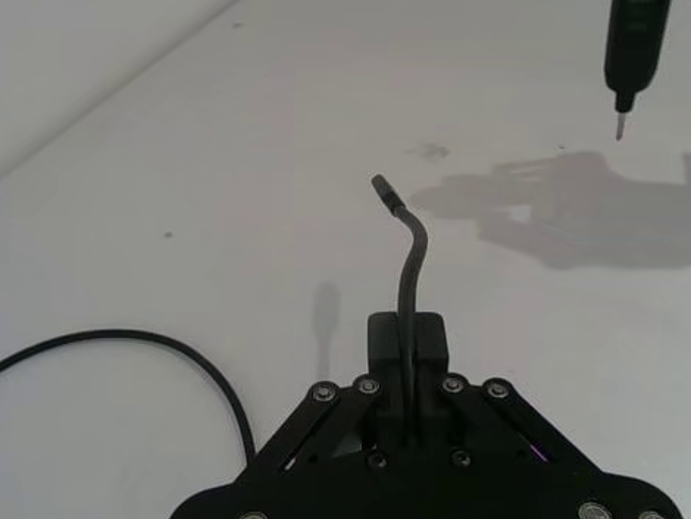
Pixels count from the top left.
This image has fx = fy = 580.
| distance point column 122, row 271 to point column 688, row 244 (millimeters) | 354 |
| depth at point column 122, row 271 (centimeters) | 38.6 |
